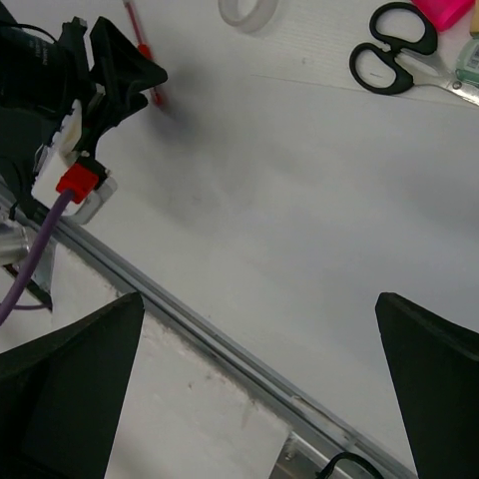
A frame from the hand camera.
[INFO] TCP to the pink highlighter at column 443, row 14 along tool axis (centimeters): 18.7
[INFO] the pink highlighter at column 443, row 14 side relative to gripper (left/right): right
